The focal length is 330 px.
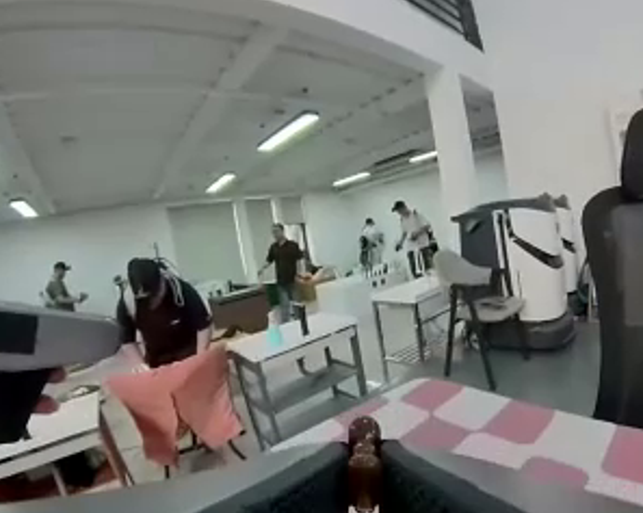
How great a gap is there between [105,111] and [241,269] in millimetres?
4403

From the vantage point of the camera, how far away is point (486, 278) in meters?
2.045

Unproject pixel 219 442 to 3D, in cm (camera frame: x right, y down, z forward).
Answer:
(-63.6, 110.4, 177.9)

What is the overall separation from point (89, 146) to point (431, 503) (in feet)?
15.805

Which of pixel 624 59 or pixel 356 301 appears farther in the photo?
pixel 356 301

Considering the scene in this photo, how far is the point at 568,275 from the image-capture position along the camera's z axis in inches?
90.74

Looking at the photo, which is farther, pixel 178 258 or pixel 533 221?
pixel 178 258

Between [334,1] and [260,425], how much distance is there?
2911mm

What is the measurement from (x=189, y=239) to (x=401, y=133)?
451.3 cm

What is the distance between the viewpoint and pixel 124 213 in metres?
6.140

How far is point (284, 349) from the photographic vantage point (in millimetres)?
1772

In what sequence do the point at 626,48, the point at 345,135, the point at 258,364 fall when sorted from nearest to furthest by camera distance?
the point at 258,364
the point at 626,48
the point at 345,135

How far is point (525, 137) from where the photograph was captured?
2.926 metres

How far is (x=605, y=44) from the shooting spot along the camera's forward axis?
208.8 centimetres

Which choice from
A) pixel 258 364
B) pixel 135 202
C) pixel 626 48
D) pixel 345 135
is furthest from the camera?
pixel 135 202

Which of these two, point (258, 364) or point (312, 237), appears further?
point (312, 237)

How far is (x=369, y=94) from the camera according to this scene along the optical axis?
3723 mm

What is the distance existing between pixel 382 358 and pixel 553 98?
3.041 m

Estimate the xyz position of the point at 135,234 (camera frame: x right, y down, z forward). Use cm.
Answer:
(-372.4, -46.3, 624.1)

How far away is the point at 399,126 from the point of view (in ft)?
16.281

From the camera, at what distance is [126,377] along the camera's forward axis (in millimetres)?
1519

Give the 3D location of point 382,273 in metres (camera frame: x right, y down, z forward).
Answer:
(1.087, 0.309, 5.801)

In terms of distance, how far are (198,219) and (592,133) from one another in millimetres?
6538
